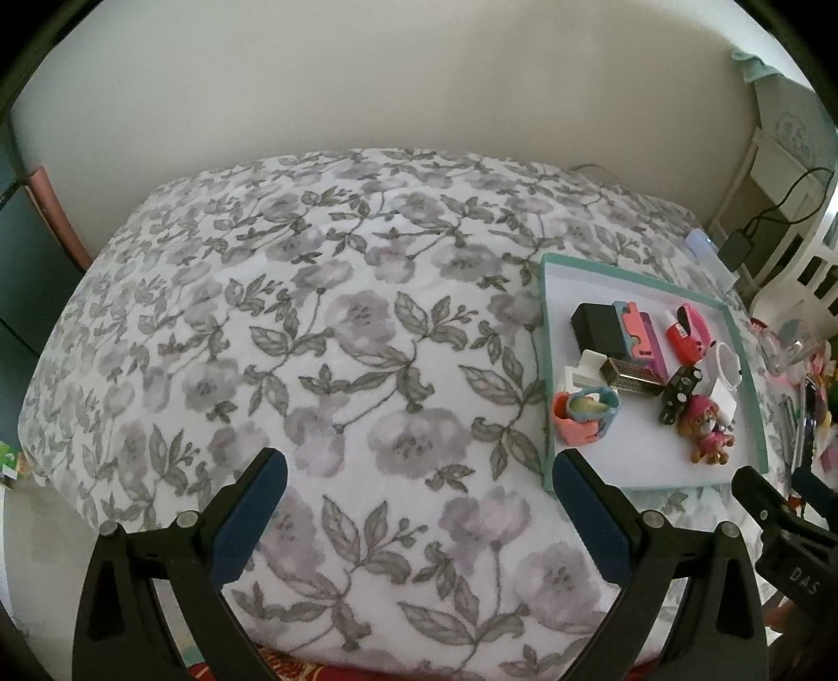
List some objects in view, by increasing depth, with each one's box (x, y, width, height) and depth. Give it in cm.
white tray: [541, 254, 227, 237]; 22.4 cm
blue and orange toy: [613, 301, 41, 63]; 25.3 cm
black box: [571, 303, 58, 57]; 25.3 cm

